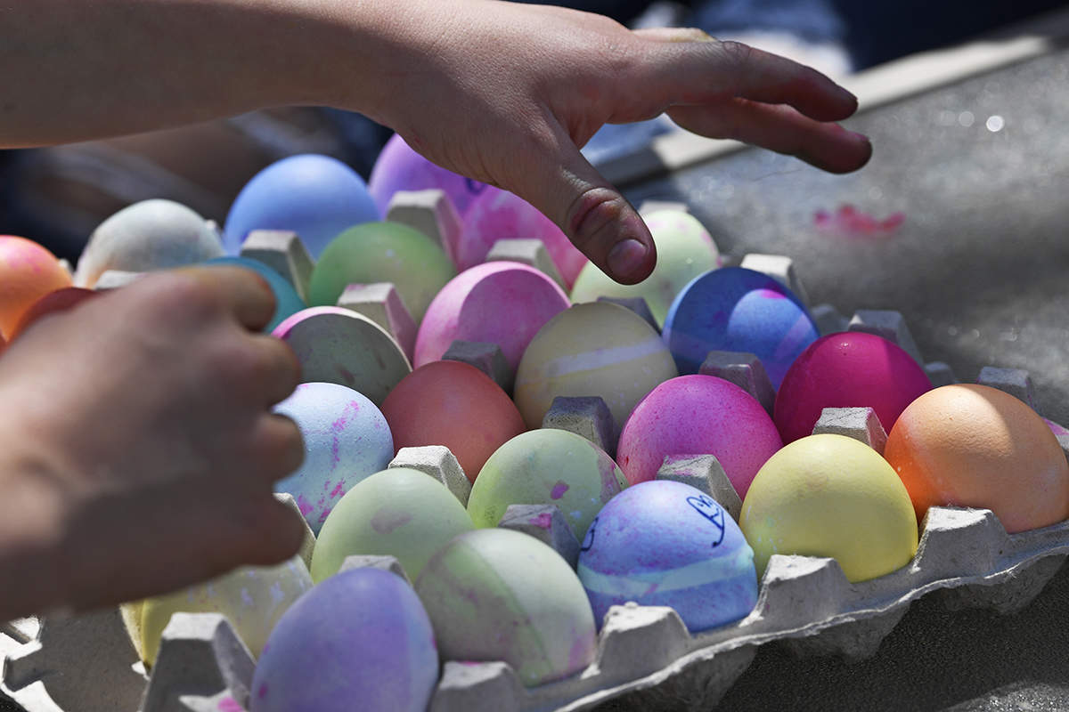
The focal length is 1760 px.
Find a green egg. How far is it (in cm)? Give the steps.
Location: (389, 521)
Edge pixels: (316, 545), (458, 502)
Span in pixels = sqrt((458 - 316)^2 + (545 - 502)^2) = 148 px
Actual span ≈ 3.8 cm
Depth = focal length * actual span / span in pixels = 1760 * 3.8 / 148 = 45.2 cm
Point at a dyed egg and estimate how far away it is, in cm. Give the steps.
Location: (508, 605)
Edge pixels: (428, 562), (593, 652)
Span in pixels = sqrt((593 - 428)^2 + (652 - 562)^2) = 188 px
Actual span ≈ 4.5 cm
Depth = focal length * actual span / span in pixels = 1760 * 4.5 / 188 = 42.1 cm
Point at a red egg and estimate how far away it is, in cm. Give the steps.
Location: (846, 381)
Edge pixels: (776, 400), (918, 364)
Span in pixels = sqrt((918 - 776)^2 + (400 - 364)^2) = 146 px
Actual span ≈ 4.3 cm
Depth = focal length * actual span / span in pixels = 1760 * 4.3 / 146 = 51.8 cm
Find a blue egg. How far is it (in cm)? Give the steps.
Location: (669, 555)
Edge pixels: (588, 534), (754, 578)
Span in pixels = sqrt((754 - 588)^2 + (578 - 534)^2) = 172 px
Actual span ≈ 4.4 cm
Depth = focal length * actual span / span in pixels = 1760 * 4.4 / 172 = 45.0 cm
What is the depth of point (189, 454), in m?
0.336
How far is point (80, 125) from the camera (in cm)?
51.9
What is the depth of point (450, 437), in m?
0.509
